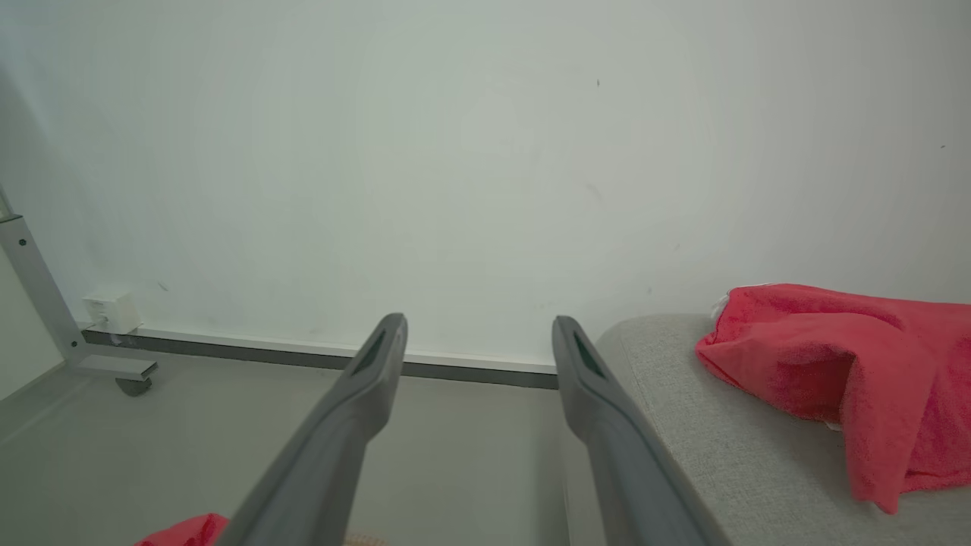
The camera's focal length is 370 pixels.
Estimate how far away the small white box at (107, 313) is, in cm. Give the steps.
True size ≈ 9.8 cm
Endpoints: (92, 320), (134, 304)
Size in the image = sqrt((134 - 92)^2 + (320 - 304)^2) = 45 px
Distance from the camera = focal length * true size / size in the image = 370 * 9.8 / 45 = 80.6 cm
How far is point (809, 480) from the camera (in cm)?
23.6
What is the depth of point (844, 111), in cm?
51.7
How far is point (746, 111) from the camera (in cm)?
53.5
